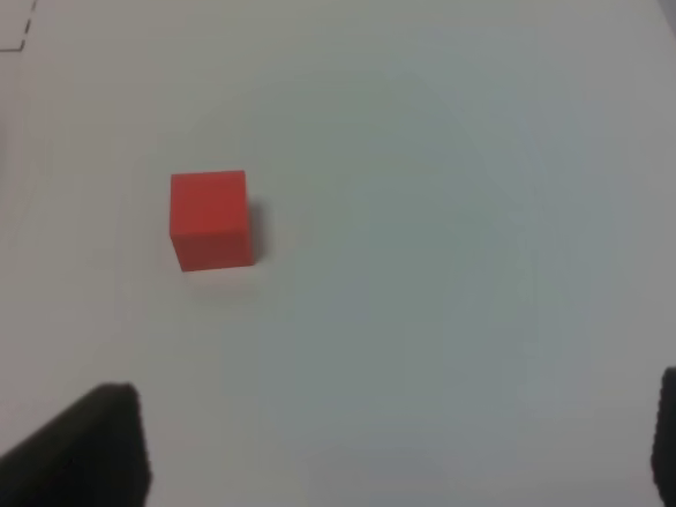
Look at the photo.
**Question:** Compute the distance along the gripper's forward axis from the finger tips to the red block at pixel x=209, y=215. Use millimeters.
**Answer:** 253

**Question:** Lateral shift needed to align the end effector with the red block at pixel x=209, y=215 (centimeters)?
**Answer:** left 8.1

